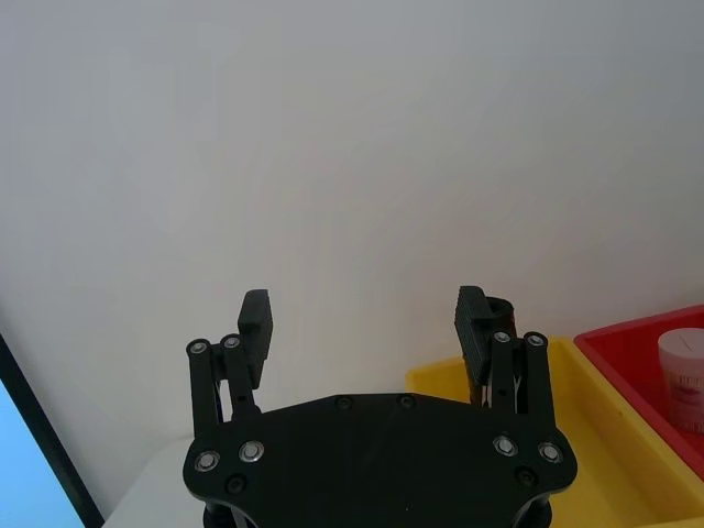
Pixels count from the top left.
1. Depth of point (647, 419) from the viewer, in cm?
Roughly 32.5 cm
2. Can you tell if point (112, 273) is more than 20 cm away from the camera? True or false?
True
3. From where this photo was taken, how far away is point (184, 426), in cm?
Roughly 55.3 cm
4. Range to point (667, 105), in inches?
Roughly 17.7 in
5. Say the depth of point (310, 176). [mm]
Roughly 464 mm
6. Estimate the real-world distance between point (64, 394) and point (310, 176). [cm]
Roughly 41.0 cm
